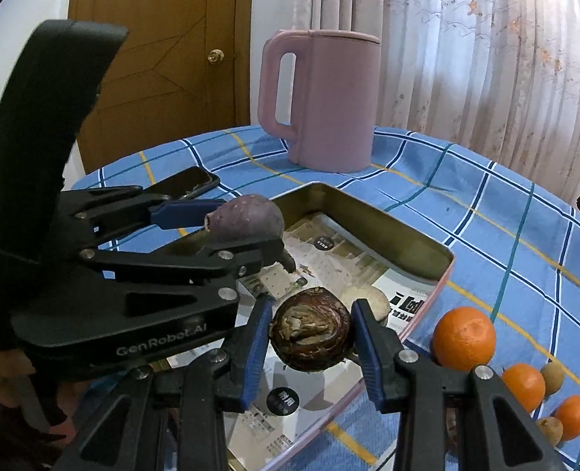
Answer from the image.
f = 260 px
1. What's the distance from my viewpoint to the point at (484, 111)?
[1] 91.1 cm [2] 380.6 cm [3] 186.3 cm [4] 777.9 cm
[1] 91.1 cm
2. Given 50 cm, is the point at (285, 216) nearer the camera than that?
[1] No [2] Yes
[2] Yes
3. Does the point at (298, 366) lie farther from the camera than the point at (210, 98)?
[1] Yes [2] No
[2] No
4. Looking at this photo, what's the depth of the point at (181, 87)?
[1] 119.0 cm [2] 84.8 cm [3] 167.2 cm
[2] 84.8 cm
